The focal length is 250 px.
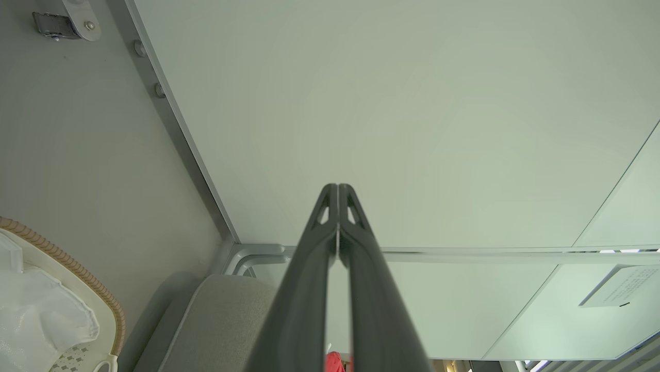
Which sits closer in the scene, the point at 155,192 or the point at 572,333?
the point at 155,192

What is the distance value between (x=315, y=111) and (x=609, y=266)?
1074 mm

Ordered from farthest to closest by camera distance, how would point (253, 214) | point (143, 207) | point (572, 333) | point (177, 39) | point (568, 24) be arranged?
point (572, 333)
point (253, 214)
point (143, 207)
point (177, 39)
point (568, 24)

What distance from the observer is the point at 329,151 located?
634 mm

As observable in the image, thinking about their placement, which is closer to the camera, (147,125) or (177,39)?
(177,39)

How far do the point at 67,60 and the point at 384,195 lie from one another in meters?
0.73

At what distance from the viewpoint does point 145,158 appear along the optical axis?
23.55 inches

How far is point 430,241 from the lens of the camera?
2.619 ft

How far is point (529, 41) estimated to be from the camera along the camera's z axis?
0.45 metres

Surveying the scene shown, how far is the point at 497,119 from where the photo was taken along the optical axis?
543 mm

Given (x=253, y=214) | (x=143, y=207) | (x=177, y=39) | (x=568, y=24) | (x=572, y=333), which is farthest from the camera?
(x=572, y=333)

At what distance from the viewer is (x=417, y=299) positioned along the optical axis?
3.297ft

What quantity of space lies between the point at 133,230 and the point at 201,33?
0.46m

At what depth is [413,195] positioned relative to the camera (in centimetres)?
69.4

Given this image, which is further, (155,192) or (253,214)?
(253,214)

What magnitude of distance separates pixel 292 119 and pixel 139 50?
1.299 feet

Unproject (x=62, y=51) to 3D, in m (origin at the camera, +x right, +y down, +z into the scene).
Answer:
(-0.477, -0.222, 0.408)

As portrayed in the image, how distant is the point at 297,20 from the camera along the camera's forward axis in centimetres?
46.8

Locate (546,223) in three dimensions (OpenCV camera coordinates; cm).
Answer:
(61.3, 13.3, 70.6)

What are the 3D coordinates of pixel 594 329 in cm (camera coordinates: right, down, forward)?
(114.5, 66.9, 103.1)

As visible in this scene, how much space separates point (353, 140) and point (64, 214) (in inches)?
22.79

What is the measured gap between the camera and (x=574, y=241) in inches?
28.96

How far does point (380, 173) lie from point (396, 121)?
0.490 ft
